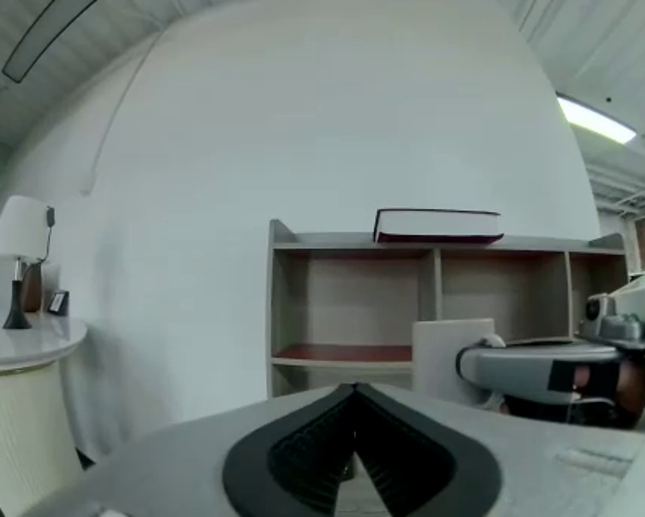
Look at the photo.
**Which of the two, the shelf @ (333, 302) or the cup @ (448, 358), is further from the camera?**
The shelf.

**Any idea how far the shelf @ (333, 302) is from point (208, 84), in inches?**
~38.0 inches.

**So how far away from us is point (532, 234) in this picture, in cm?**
~45.9 centimetres.

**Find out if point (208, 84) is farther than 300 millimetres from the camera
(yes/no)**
Yes.

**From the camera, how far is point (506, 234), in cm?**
~47.5 centimetres.

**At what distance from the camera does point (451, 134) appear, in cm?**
~55.0 centimetres.

